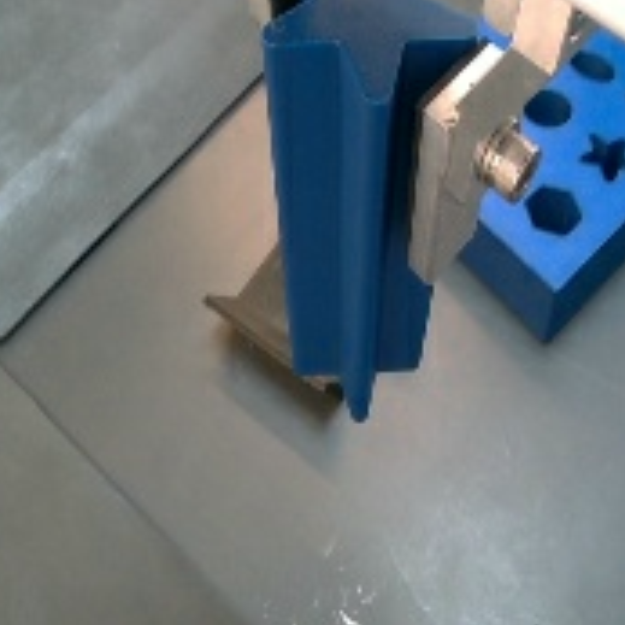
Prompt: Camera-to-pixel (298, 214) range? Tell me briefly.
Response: Roughly 13.7 cm.

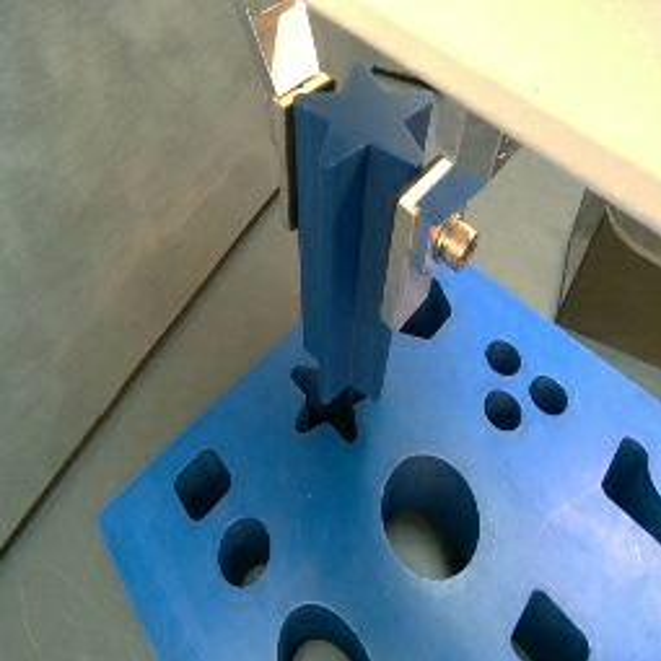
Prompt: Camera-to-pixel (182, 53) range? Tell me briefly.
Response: Roughly 33.0 cm.

